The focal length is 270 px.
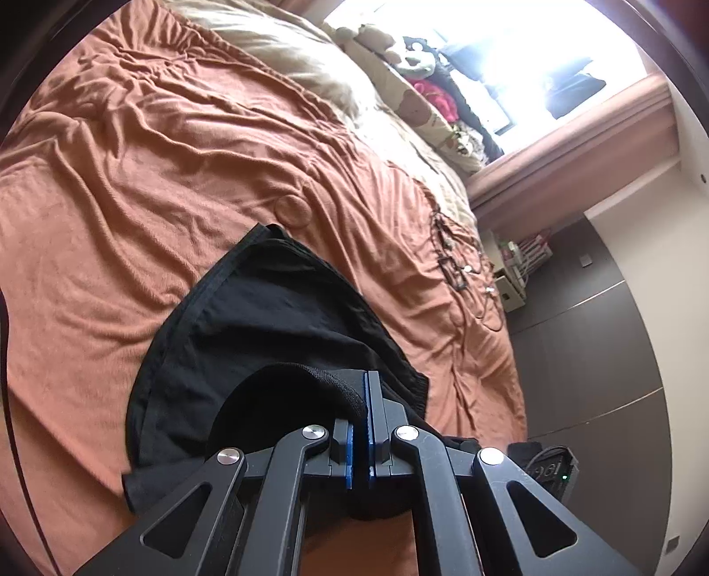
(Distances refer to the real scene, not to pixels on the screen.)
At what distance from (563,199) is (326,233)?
1.681 m

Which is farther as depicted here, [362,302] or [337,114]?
[337,114]

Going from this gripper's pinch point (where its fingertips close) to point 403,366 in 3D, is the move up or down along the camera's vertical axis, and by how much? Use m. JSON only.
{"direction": "down", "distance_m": 0.051}

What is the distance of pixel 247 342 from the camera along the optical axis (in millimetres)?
252

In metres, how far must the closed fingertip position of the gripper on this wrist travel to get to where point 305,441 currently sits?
0.057

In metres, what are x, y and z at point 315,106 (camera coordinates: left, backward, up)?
(0.100, -0.520, 0.478)

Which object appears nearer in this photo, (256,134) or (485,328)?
(256,134)

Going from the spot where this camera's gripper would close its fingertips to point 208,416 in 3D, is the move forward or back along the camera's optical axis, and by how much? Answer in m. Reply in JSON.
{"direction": "forward", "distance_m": 0.065}

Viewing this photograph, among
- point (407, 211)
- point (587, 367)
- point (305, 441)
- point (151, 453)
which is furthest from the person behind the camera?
point (587, 367)

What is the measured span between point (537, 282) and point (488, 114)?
136.3cm

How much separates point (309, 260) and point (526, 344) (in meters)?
1.602

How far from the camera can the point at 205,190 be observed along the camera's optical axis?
28.4cm

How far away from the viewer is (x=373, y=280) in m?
0.427

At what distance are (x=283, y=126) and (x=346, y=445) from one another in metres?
0.533

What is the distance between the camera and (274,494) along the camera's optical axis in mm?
54

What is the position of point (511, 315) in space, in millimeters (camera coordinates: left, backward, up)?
(-1017, -1592, -65)

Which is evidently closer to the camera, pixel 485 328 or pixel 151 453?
pixel 151 453

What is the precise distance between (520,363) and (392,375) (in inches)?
57.99

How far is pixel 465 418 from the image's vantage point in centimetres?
47.2

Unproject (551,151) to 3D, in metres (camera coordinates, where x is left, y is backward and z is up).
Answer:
(-1.049, -1.016, 0.835)

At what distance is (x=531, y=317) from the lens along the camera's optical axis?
1477 millimetres

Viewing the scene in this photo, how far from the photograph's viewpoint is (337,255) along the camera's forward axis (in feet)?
1.261

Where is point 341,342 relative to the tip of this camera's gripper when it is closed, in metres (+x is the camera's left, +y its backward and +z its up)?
(0.017, -0.189, -0.008)

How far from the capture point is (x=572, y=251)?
1.355 metres

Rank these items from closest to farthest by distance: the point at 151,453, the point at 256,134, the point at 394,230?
the point at 151,453, the point at 256,134, the point at 394,230

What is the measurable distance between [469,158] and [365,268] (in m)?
1.306

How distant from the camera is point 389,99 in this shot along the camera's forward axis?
3.515ft
